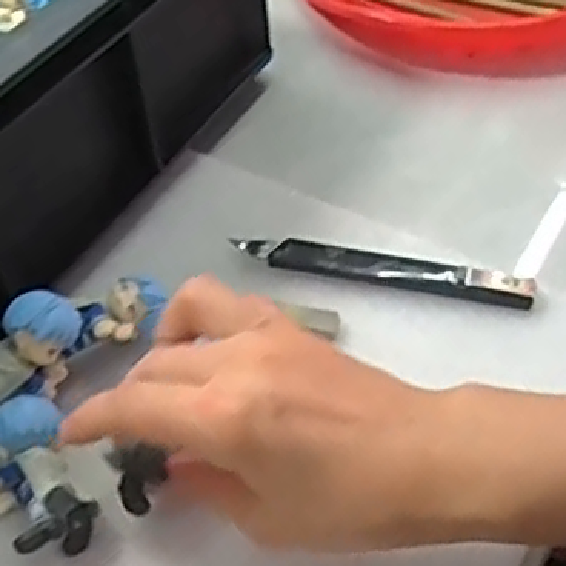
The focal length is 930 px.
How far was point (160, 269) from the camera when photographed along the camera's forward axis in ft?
1.456

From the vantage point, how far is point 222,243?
1.462ft

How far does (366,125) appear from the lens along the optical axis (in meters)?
0.507

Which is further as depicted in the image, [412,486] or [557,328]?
[557,328]

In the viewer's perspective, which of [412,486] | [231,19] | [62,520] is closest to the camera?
[412,486]

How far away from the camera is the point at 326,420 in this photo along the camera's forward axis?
293 millimetres

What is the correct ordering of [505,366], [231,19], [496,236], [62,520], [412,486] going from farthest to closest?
1. [231,19]
2. [496,236]
3. [505,366]
4. [62,520]
5. [412,486]

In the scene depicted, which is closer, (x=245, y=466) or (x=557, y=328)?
(x=245, y=466)

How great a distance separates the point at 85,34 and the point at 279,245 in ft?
0.422

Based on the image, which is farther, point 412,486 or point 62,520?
point 62,520

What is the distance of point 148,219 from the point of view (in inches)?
18.49

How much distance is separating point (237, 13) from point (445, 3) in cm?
15.3

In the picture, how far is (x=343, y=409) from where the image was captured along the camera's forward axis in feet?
0.971

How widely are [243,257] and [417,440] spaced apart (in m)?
0.169

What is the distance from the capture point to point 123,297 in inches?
15.78

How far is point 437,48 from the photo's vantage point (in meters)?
0.549

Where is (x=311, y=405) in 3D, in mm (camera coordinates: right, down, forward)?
(9, 38, 294)

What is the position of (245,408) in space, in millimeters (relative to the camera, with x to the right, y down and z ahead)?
(-11, 38, 292)

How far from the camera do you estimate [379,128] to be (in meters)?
0.508

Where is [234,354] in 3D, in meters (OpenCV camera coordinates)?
(-0.016, 0.023, 0.309)

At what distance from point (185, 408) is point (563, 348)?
191 mm

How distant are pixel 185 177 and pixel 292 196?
5.9 cm
